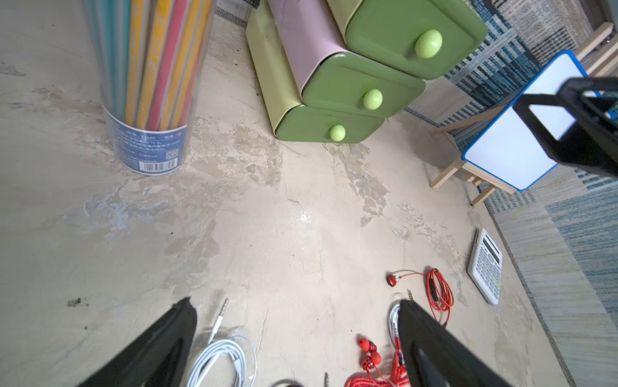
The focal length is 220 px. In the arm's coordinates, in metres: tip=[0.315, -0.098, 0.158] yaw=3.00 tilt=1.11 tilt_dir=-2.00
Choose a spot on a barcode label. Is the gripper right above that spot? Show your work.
Barcode label: at (146, 167)
Going straight down, the gripper lands at: (222, 323)
Error right in the image ≈ -0.097 m
Error up in the image ≈ 0.119 m
Image right, in the arm's axes = (cos(yaw), sin(yaw)) = (cos(3.00), sin(3.00)) = (-0.990, 0.141)
Image up, in the arm's axes = (-sin(yaw), cos(yaw)) = (-0.141, -0.990)
Move = error right × image right + error up × image up = -0.097 × (-0.990, 0.141) + 0.119 × (-0.141, -0.990) = (0.079, -0.131) m
New position = tip + move = (0.315, -0.098) + (0.079, -0.131) = (0.394, -0.229) m
Length of the move = √(0.079² + (-0.131)²) = 0.153 m
Lined up (within 0.02 m)? 0.153 ≥ 0.02, so no
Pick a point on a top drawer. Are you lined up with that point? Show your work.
Top drawer: at (385, 28)
Going straight down, the gripper lands at: (222, 323)
Error right in the image ≈ 0.069 m
Error up in the image ≈ 0.221 m
Image right, in the arm's axes = (cos(yaw), sin(yaw)) = (cos(3.00), sin(3.00)) = (-0.990, 0.141)
Image up, in the arm's axes = (-sin(yaw), cos(yaw)) = (-0.141, -0.990)
Move = error right × image right + error up × image up = 0.069 × (-0.990, 0.141) + 0.221 × (-0.141, -0.990) = (-0.099, -0.209) m
New position = tip + move = (0.315, -0.098) + (-0.099, -0.209) = (0.216, -0.307) m
Length of the move = √((-0.099)² + (-0.209)²) = 0.231 m
Lined up (within 0.02 m)? 0.231 ≥ 0.02, so no
